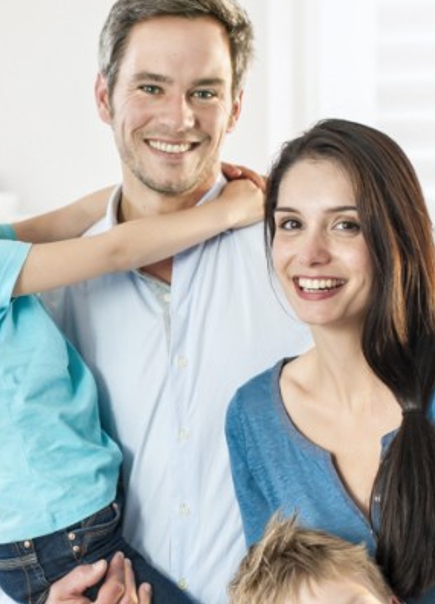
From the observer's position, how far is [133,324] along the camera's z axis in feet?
6.55

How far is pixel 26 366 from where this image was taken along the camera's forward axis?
1.90m

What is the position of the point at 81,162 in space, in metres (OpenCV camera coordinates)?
(-0.52, -0.53, 5.52)

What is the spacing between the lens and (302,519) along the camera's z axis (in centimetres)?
167

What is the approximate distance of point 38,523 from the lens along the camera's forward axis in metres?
1.90

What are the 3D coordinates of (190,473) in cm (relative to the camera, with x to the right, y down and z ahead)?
(-4, 23, 191)

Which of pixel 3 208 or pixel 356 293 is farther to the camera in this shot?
pixel 3 208

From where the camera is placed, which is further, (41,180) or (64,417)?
(41,180)

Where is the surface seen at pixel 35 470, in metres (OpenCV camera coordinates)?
(-0.24, 0.22, 1.89)

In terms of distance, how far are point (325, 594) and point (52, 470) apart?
48 centimetres

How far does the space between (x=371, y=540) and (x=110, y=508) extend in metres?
0.42

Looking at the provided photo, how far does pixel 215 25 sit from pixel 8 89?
12.2 feet

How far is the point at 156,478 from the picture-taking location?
1.94 m

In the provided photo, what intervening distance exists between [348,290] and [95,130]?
13.1 ft

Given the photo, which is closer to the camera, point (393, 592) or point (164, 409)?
point (393, 592)

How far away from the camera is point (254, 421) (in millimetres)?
1735

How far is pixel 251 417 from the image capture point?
1.74 meters

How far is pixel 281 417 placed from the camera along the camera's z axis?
5.61 feet

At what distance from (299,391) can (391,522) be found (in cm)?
21

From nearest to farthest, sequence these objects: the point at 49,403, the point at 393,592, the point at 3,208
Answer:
the point at 393,592
the point at 49,403
the point at 3,208

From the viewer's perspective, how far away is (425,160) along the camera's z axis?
17.7 feet

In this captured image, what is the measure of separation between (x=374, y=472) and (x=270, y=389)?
175mm

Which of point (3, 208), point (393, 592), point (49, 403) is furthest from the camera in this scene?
point (3, 208)
